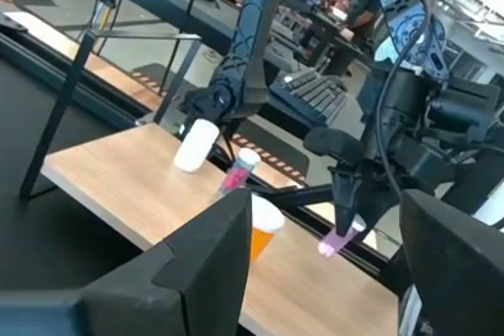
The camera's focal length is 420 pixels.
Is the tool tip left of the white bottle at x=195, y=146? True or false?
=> False.
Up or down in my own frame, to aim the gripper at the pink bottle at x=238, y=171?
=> down
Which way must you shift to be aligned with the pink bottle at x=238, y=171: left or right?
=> left
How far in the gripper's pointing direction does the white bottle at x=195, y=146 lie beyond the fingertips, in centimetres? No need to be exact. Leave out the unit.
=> 36
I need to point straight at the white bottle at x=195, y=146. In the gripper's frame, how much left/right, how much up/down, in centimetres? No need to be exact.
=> left: 12, down: 13
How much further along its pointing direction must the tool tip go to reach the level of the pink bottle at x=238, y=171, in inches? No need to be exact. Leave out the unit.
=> 14
